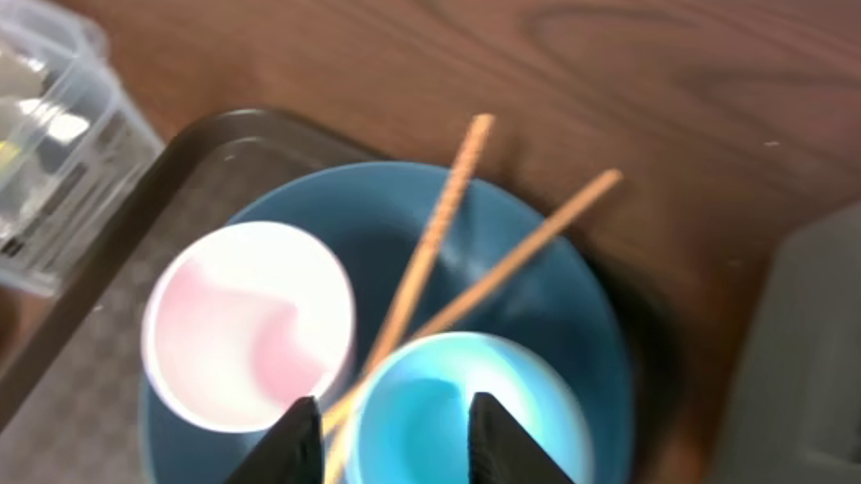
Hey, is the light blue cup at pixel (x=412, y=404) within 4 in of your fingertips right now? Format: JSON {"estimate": false}
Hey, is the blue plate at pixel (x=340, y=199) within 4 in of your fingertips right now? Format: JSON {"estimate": false}
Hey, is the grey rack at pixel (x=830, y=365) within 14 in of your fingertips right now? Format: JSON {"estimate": true}
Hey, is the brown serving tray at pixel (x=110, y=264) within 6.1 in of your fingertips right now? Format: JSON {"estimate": false}
